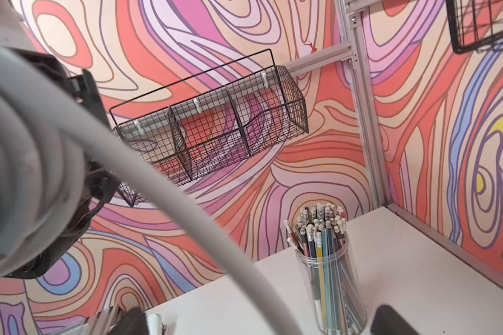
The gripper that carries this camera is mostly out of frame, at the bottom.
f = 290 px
What's the distance to the pencil cup from the camera position in centimeters?
41.6 centimetres
lateral delta fingertips to the pencil cup
In centimeters, please.
10.2 centimetres right
